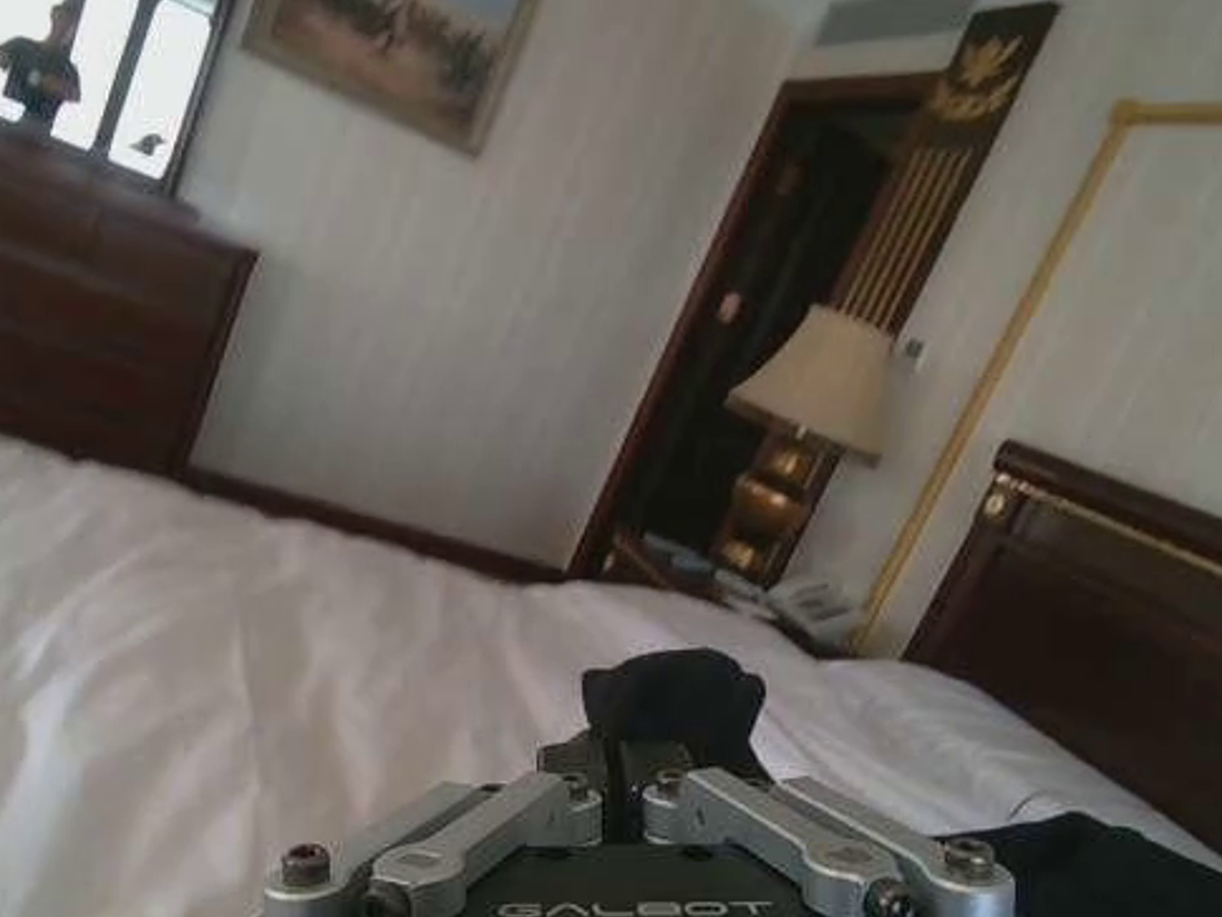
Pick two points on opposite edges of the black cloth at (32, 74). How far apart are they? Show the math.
Real size ≈ 18.2 cm
Edges: (14, 100), (52, 47)
Apparent size = sqrt((52 - 14)^2 + (100 - 47)^2) = 65 px
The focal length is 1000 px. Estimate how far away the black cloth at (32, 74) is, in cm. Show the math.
Distance = focal length * real size / apparent size = 1000 * 18.2 / 65 = 280.0 cm
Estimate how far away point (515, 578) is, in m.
3.790
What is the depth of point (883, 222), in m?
2.818
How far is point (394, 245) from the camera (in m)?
3.279
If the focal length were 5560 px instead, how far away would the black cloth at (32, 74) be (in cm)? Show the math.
Distance = focal length * real size / apparent size = 5560 * 18.2 / 65 = 1556.8 cm
